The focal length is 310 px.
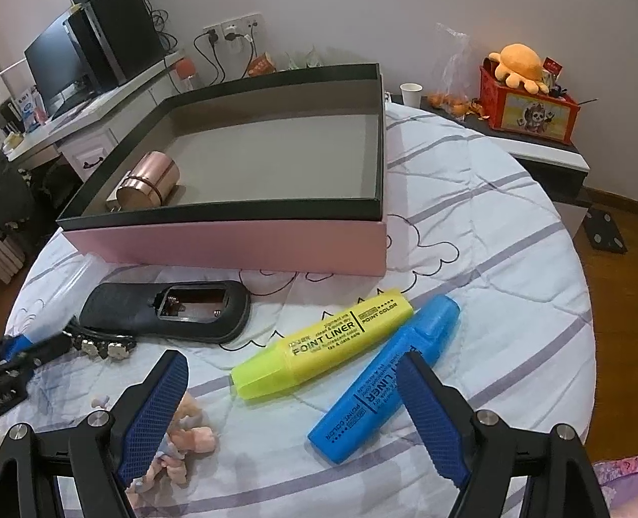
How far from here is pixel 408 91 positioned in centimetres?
87.3

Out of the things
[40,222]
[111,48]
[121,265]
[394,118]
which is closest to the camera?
[121,265]

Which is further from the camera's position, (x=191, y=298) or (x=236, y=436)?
(x=191, y=298)

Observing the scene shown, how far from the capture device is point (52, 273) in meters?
0.247

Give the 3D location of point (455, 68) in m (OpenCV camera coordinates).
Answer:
(0.461, -0.625, 0.809)

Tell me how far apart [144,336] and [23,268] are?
2321 millimetres

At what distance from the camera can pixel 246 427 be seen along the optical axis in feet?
0.465

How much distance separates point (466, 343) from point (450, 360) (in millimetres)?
14

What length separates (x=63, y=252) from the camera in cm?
26.4

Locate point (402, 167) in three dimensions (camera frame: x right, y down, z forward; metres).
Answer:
(0.073, -0.079, 0.253)

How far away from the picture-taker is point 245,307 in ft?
0.602

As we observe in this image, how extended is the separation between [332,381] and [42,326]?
220 mm

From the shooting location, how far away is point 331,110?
327 millimetres

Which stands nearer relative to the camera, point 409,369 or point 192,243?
point 409,369

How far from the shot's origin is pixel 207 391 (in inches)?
6.21

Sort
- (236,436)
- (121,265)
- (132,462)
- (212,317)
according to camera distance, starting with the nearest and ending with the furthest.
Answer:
(132,462) → (236,436) → (212,317) → (121,265)

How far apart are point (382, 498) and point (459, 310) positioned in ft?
0.342

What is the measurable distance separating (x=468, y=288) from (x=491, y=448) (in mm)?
126

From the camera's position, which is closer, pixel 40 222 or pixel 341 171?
pixel 341 171

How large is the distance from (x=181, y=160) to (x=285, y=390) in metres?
0.288

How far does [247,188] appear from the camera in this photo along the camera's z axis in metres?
0.263

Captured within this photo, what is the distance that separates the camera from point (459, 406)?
0.253ft

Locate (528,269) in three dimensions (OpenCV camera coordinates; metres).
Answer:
(0.140, 0.005, 0.172)
